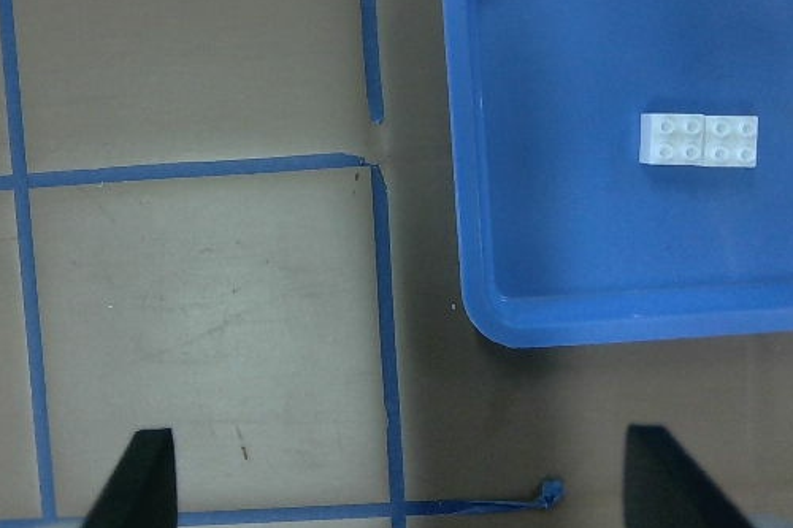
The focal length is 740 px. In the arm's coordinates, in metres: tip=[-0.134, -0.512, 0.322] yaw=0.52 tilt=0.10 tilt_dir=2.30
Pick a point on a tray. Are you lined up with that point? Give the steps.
Tray: at (597, 262)
Where the gripper would land: (380, 247)
Offset right in the picture ≈ 0.143 m
Offset up in the picture ≈ -0.013 m
Picture right, in the arm's axes = (cos(yaw), sin(yaw)) = (cos(0.52), sin(0.52)) = (0.868, 0.497)
Picture up, in the arm's axes = (-sin(yaw), cos(yaw)) = (-0.497, 0.868)
Move = offset right × picture right + offset up × picture up = 0.143 × (0.868, 0.497) + (-0.013) × (-0.497, 0.868) = (0.131, 0.060) m
Target = tip + move = (-0.134, -0.512) + (0.131, 0.060) = (-0.003, -0.452) m
Distance to move = √(0.131² + 0.060²) = 0.144 m
Lined up (within 0.02 m)? 0.144 ≥ 0.02, so no
